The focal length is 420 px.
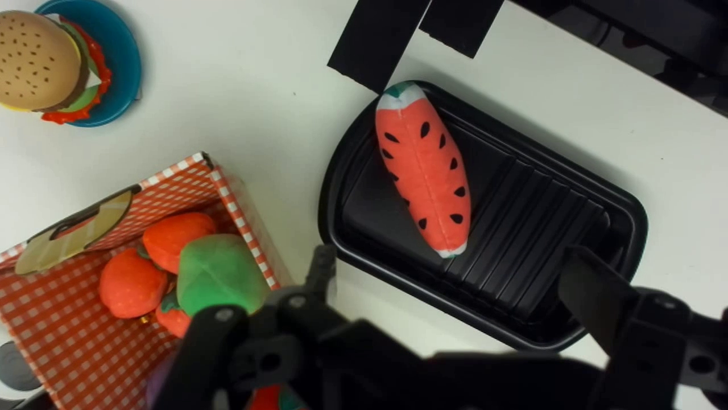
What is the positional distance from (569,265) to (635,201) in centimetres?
21.7

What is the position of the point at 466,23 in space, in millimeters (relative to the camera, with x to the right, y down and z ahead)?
(78, -142, 325)

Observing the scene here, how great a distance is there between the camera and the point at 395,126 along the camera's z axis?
0.27m

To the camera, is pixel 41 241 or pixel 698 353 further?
pixel 41 241

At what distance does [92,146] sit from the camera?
0.35 meters

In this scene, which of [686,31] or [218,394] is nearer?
[218,394]

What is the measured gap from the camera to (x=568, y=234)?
0.35 m

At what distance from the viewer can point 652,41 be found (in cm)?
35.3

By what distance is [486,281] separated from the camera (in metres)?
0.36

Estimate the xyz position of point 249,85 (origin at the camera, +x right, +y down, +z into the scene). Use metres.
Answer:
(-0.094, -0.097, 0.338)

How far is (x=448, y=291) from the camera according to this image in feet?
1.16

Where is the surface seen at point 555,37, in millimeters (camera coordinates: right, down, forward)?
(148, -131, 325)

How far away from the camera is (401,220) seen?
35.5 centimetres

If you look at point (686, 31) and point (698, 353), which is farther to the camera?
point (686, 31)

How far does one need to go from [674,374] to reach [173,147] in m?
0.36

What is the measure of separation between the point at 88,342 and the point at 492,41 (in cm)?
38.8

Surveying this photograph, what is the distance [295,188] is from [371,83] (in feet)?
0.35

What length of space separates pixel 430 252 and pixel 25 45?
0.33 meters

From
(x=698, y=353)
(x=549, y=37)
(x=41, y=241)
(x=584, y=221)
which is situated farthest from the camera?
(x=584, y=221)

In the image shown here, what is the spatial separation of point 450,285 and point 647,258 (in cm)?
17.0

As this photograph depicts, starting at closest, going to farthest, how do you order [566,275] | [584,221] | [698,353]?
1. [698,353]
2. [566,275]
3. [584,221]

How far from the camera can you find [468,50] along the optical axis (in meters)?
0.33

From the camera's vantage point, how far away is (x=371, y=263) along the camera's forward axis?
338 mm
